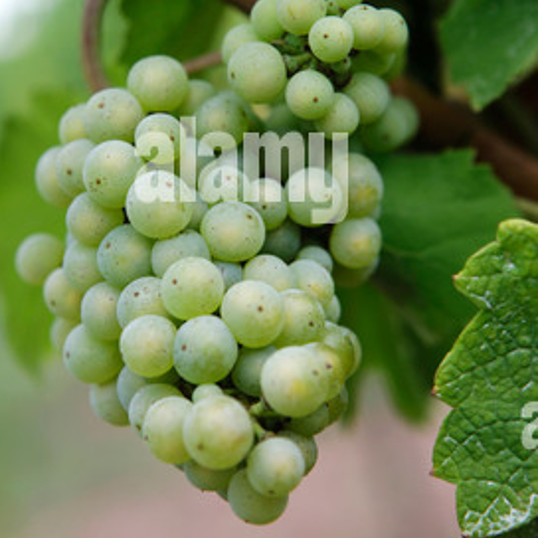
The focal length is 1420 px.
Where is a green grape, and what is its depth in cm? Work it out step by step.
Location: (167, 430)
Endpoints: (167, 398), (167, 461)
Size in the image = 461 − 398 = 63 px
Physical size ≈ 1.1 cm
Depth = focal length × physical size ÷ size in the image = 1420 × 1.1 ÷ 63 = 24.8 cm
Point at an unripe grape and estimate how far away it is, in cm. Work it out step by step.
Location: (258, 72)
Endpoints: (246, 44), (268, 101)
Size in the image = √((268 − 246)² + (101 − 44)²) = 61 px
Physical size ≈ 1.2 cm
Depth = focal length × physical size ÷ size in the image = 1420 × 1.2 ÷ 61 = 27.9 cm
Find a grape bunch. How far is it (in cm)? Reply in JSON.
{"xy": [226, 238], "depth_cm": 27.1}
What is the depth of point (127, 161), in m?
0.28
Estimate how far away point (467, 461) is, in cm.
27.2
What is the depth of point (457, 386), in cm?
27.3
